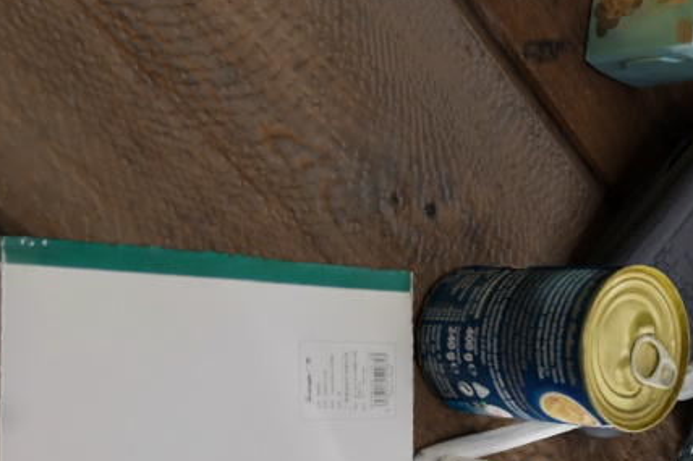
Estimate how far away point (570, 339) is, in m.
0.663
